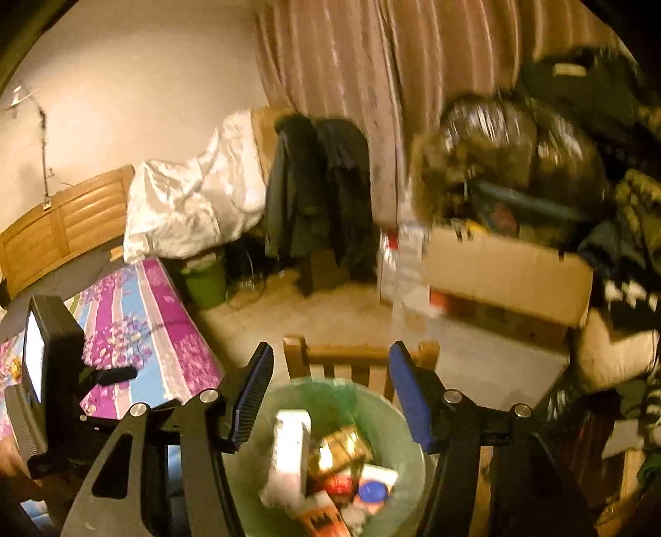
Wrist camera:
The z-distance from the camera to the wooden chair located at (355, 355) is 39.5 centimeters.
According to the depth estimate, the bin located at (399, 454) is 27.0 centimeters from the camera.
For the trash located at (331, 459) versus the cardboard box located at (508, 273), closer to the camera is the trash.
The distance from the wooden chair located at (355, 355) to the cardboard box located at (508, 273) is 33.6 centimeters.
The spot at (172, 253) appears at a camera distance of 118.4 centimeters.
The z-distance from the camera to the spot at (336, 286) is 163.2 centimeters.
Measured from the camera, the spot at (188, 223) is 120.1 centimeters away.
